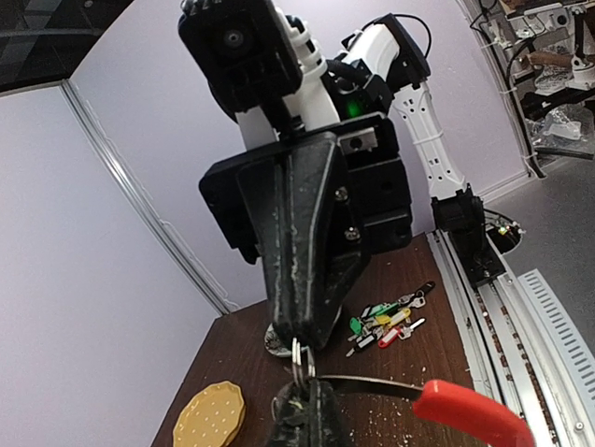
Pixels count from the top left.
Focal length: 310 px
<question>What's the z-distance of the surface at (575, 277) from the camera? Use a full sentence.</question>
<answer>Measured from the camera, the surface at (575, 277) is 34.6 centimeters away.</answer>
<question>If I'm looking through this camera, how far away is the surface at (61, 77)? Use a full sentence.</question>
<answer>The distance from the camera to the surface at (61, 77) is 220.3 centimeters.</answer>
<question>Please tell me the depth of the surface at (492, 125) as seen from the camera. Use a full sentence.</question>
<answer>As far as I can tell, the surface at (492, 125) is 62.7 centimeters from the camera.</answer>
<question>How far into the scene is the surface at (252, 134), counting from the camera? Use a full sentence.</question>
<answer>In camera coordinates, the surface at (252, 134) has a depth of 14.9 centimeters.</answer>
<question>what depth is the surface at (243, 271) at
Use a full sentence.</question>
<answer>From where the picture was taken, the surface at (243, 271) is about 95.1 centimeters away.</answer>
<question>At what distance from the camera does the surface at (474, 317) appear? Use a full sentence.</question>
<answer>Looking through the camera, the surface at (474, 317) is about 43.2 centimeters away.</answer>
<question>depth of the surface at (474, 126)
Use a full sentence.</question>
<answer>The range from the camera to the surface at (474, 126) is 63.9 centimeters.</answer>
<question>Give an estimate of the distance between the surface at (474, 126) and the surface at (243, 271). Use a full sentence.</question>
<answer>The vector from the surface at (474, 126) to the surface at (243, 271) has a length of 76.3 centimeters.</answer>
